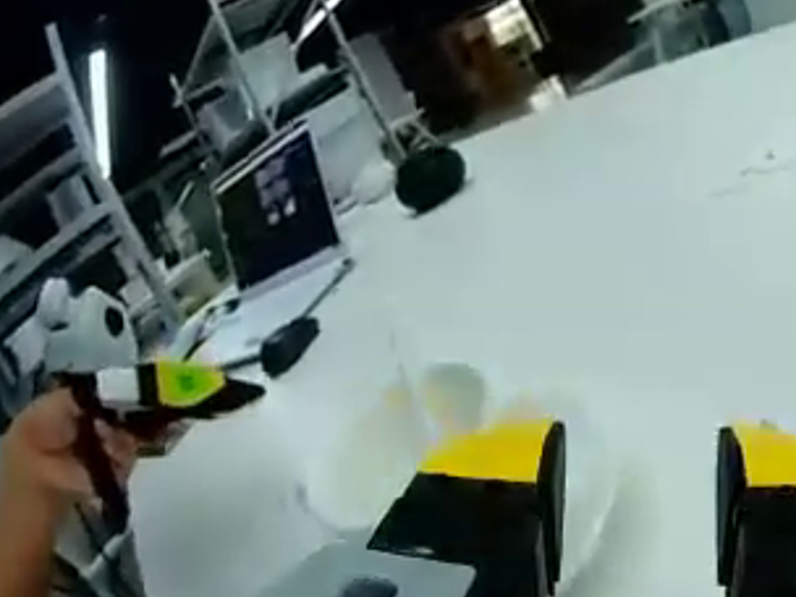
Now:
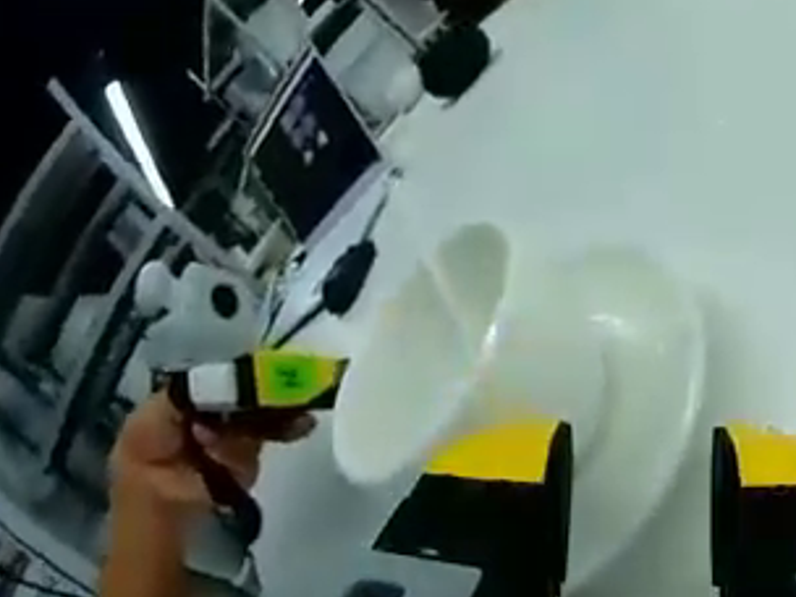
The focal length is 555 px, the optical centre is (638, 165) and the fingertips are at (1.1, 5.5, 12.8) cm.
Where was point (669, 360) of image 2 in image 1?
[592, 482]
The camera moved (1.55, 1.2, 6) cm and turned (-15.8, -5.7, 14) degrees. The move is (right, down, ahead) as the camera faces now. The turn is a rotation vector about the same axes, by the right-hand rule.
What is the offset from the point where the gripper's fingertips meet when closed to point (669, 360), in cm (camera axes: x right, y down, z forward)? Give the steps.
In image 1: (592, 482)
Lens distortion: too large to triangulate
Depth ~ 16.9 cm
Right of the camera ~ 1.0 cm
Down from the camera ~ 6.2 cm
From the fingertips = (right, down, depth) - fingertips = (1.0, 6.2, 16.9) - (1.1, 5.5, 12.8) = (-0.1, 0.7, 4.1) cm
Between the fingers? no
